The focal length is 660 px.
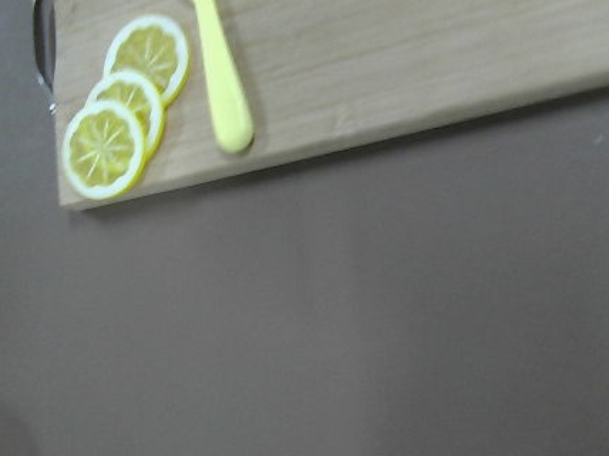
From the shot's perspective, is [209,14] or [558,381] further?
[209,14]

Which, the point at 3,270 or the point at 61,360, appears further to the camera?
the point at 3,270

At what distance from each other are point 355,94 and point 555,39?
0.327 feet

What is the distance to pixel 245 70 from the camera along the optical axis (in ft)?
1.213

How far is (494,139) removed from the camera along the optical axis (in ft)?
1.086

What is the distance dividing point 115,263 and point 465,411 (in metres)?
0.224

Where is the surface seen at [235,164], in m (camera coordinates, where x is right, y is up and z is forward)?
(-0.038, 0.035, 0.366)

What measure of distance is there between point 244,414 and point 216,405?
1.7 cm

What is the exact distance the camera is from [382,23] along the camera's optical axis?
1.127 ft

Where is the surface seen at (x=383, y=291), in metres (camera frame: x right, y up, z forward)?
(0.041, -0.033, 0.342)

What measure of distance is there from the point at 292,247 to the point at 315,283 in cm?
2.4

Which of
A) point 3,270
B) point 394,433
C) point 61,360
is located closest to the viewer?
point 394,433

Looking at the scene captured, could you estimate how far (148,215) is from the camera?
40.2cm

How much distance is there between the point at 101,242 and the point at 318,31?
0.603ft

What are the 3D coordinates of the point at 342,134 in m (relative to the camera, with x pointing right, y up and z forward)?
(0.020, 0.049, 0.345)

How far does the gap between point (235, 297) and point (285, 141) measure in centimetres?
9.3

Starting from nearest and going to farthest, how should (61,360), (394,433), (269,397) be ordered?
(394,433)
(269,397)
(61,360)

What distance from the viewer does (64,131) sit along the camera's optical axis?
0.412 metres

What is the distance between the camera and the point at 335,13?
1.162 feet

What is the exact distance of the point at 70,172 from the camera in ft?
1.306

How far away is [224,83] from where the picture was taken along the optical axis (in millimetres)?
365

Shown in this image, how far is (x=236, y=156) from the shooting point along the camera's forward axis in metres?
0.366

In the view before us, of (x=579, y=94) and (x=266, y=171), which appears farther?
(x=266, y=171)
